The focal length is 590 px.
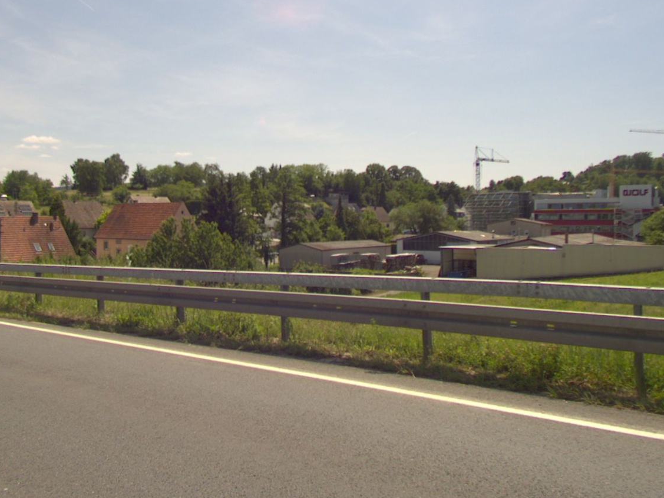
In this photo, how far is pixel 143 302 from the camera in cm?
891

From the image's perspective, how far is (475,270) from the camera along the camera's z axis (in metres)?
83.7

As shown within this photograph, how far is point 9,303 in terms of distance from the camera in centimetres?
1124

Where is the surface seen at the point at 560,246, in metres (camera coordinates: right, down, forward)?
(29.32, -0.50, 83.47)

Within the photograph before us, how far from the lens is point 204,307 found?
8227mm

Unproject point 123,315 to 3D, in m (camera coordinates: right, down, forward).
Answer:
(-3.58, 1.11, 9.71)

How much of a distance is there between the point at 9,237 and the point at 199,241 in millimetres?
31402

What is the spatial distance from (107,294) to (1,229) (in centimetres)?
7021

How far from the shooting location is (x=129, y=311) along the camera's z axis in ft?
31.8

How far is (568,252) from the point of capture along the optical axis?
2953 inches

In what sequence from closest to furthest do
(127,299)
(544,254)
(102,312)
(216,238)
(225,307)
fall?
(225,307)
(127,299)
(102,312)
(216,238)
(544,254)

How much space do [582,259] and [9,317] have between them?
2868 inches

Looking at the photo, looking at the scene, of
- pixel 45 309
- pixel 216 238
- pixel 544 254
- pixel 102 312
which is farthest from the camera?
pixel 544 254

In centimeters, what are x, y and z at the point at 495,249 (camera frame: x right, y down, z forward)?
(2011, -10, 7896)

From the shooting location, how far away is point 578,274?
74.7 meters

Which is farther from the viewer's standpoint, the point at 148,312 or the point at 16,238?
the point at 16,238

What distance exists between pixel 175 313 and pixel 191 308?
834mm

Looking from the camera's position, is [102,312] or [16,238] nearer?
[102,312]

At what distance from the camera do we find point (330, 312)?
23.9 ft

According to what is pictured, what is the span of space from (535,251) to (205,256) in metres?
43.0

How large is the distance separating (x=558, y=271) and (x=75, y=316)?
72393 mm

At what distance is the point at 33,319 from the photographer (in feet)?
33.6

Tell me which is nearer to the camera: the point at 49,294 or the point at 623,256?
the point at 49,294
